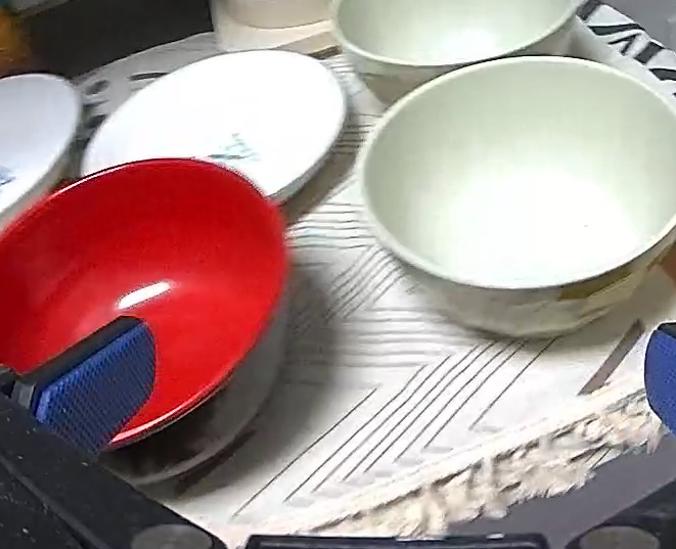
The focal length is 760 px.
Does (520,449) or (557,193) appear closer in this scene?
(520,449)

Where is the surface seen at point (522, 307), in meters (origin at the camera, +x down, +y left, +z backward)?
(0.014, -0.070, -0.289)

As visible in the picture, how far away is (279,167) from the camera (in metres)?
0.458

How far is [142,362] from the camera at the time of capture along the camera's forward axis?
12.1cm

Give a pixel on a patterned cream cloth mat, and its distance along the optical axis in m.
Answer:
(458, 450), 0.323 m

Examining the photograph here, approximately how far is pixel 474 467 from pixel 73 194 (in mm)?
232

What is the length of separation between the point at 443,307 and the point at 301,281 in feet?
0.324

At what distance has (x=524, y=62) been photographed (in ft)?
1.190

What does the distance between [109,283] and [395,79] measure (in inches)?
7.33

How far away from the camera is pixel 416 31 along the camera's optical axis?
489 millimetres

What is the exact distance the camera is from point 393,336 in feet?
1.191

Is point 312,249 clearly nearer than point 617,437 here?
No

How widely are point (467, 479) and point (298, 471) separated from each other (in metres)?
0.073

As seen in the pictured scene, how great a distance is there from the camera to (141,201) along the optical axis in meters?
0.378

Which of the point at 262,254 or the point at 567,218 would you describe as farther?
the point at 567,218

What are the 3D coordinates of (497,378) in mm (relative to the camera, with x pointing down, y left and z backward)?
(48, -70, -336)

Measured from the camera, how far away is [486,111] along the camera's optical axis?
374mm

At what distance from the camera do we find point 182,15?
2.059 ft
